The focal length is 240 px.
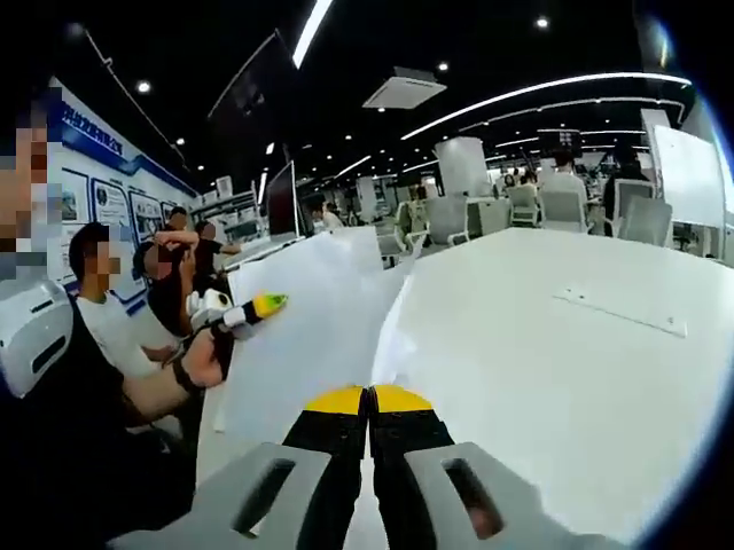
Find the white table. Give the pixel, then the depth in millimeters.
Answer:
(551, 355), 219 millimeters

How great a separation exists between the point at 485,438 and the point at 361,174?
5550 millimetres

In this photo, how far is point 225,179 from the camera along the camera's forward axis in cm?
379.8

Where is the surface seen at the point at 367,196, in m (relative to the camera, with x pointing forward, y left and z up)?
(5.059, -0.003, 1.774)

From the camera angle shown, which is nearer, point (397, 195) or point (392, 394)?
point (392, 394)

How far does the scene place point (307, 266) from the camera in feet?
1.246

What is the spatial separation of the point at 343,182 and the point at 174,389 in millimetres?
5384

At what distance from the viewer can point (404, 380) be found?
26.4 cm

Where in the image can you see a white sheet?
(310, 321)

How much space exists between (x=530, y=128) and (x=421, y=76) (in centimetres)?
361.9

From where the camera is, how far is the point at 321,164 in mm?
5228

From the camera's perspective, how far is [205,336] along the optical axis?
0.976ft

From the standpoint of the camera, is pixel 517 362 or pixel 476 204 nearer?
pixel 517 362

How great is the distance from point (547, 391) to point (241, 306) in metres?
0.395

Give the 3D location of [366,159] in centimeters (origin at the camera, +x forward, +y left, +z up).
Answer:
(503.7, 2.3, 269.0)

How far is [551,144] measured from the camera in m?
1.787

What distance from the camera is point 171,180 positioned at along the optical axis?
2787mm

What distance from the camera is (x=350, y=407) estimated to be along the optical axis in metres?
0.088

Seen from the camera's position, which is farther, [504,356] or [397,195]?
[397,195]
